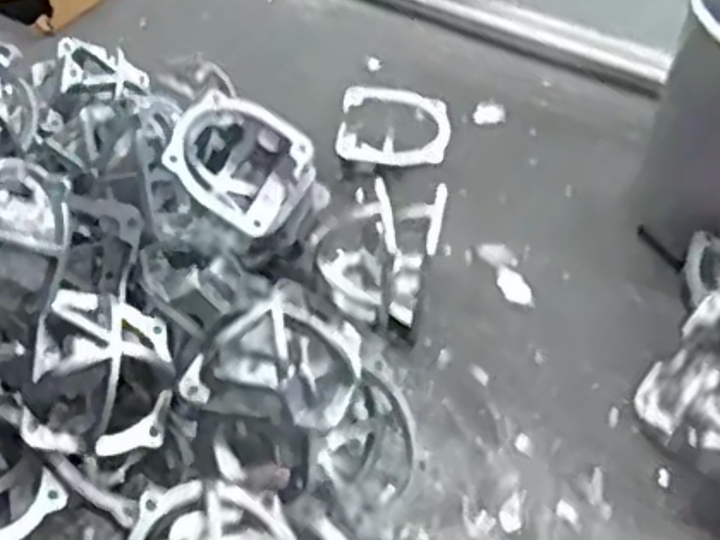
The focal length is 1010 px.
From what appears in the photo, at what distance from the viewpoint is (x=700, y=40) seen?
2.241ft

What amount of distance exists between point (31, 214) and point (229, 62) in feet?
1.309

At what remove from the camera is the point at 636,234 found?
2.538 ft

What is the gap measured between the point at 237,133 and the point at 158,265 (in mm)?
115

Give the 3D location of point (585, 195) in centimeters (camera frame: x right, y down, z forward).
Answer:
(16.4, -5.9, 80.6)

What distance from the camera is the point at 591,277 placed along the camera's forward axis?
0.739 meters

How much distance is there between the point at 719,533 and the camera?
23.78 inches

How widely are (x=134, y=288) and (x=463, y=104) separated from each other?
0.401 m

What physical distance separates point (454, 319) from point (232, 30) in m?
0.377

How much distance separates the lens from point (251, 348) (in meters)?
0.496

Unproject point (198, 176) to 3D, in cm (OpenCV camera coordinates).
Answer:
(-10.1, -5.8, 61.9)

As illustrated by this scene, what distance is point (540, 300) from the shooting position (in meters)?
0.717

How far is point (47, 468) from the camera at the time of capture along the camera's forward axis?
0.492 m

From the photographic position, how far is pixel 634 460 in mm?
630

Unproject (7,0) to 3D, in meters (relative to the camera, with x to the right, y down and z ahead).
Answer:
(-0.325, -0.249, 0.880)

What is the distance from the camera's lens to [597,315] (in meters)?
0.713

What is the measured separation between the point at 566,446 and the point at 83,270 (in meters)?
0.296

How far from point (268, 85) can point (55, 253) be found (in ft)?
1.256
